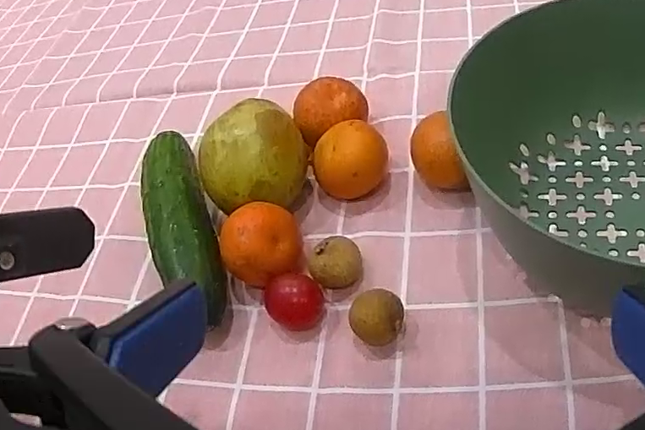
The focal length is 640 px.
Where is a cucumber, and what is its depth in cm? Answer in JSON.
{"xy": [183, 242], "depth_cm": 30.7}
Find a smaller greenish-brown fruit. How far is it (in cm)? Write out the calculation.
Pixel: (375, 314)
Opposite edges: (349, 313), (403, 321)
Apparent size = √((403 − 349)² + (321 − 313)²) = 55 px
True size ≈ 2.5 cm
Depth = focal length × true size / apparent size = 640 × 2.5 / 55 = 29.1 cm
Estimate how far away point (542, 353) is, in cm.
27.4
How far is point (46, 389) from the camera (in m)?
0.075
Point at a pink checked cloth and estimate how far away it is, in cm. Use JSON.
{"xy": [41, 82], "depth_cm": 52.5}
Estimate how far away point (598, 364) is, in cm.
26.4
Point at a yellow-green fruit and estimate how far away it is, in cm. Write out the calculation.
Pixel: (253, 154)
Opposite edges: (197, 160), (307, 149)
Apparent size = √((307 − 197)² + (160 − 149)²) = 111 px
True size ≈ 6.1 cm
Depth = focal length × true size / apparent size = 640 × 6.1 / 111 = 35.2 cm
